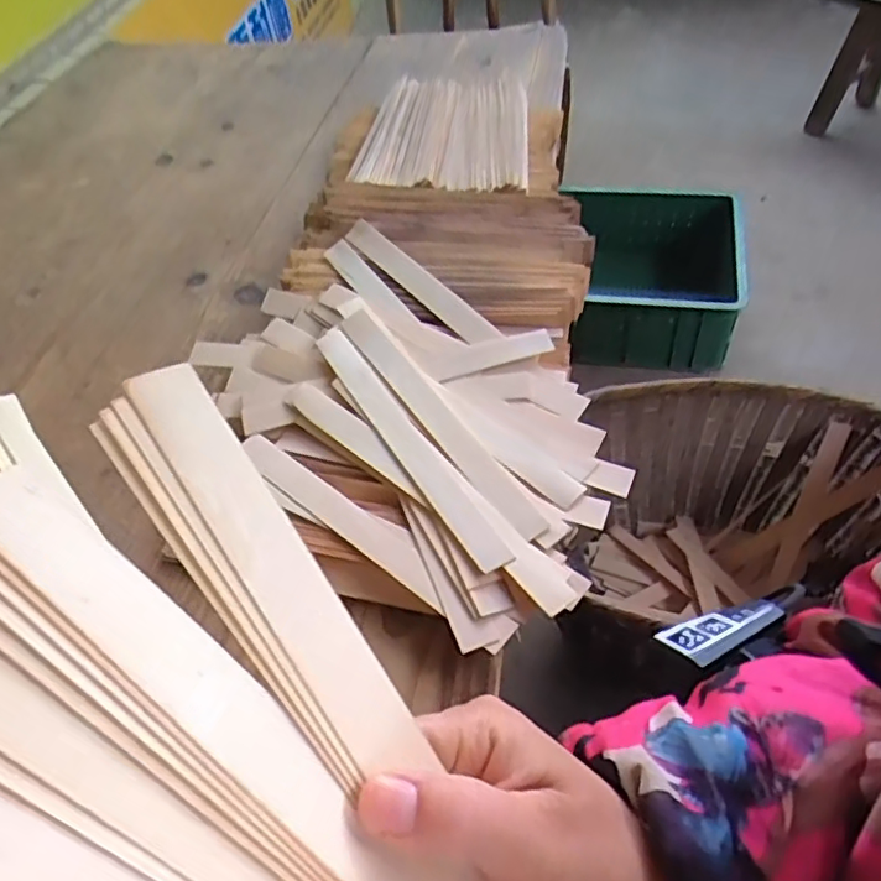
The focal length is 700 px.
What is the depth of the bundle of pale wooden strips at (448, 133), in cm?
79.5
